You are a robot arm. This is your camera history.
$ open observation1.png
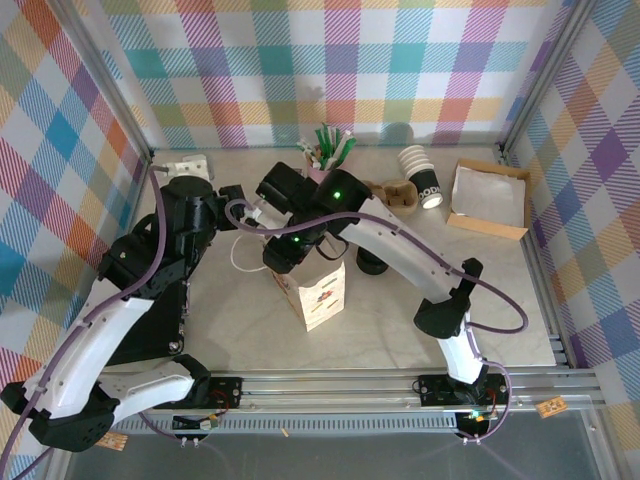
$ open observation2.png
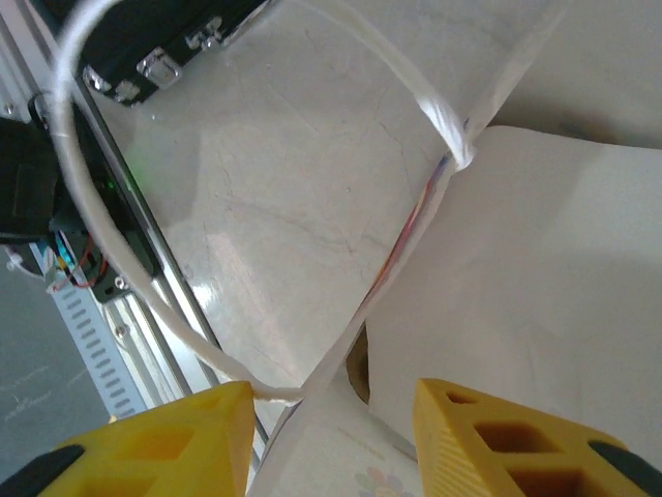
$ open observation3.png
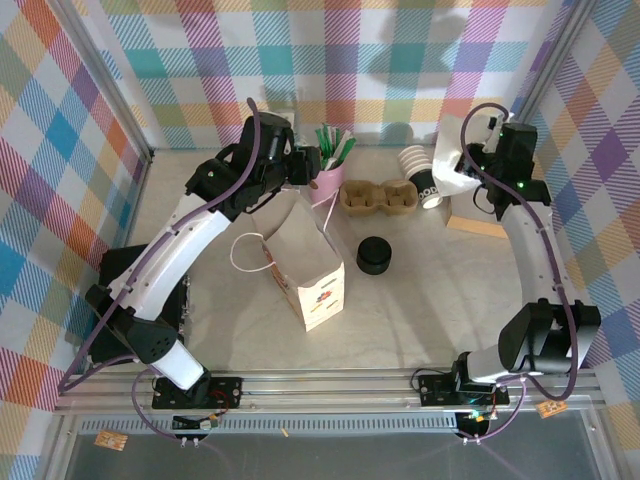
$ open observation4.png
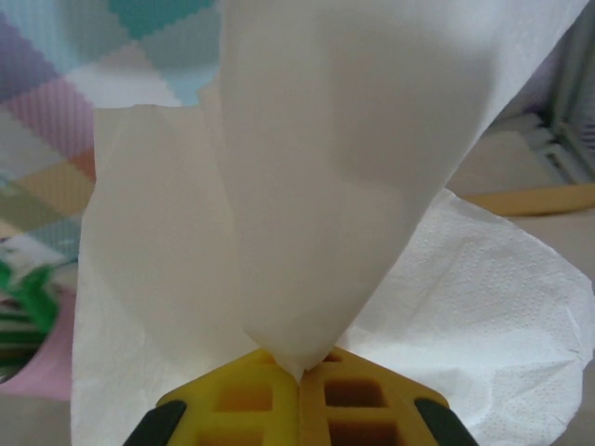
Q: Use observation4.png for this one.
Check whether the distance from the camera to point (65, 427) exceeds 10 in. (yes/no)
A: yes
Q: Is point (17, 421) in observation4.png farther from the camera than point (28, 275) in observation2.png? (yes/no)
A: yes
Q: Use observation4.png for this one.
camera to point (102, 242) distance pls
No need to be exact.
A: 4 in
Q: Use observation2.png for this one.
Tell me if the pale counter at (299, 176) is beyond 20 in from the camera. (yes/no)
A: no
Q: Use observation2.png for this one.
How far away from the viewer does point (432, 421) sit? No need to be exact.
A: 3 in
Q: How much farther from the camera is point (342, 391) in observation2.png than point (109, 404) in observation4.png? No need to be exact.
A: 10 in
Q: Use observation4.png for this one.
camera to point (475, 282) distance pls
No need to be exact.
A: 5 in
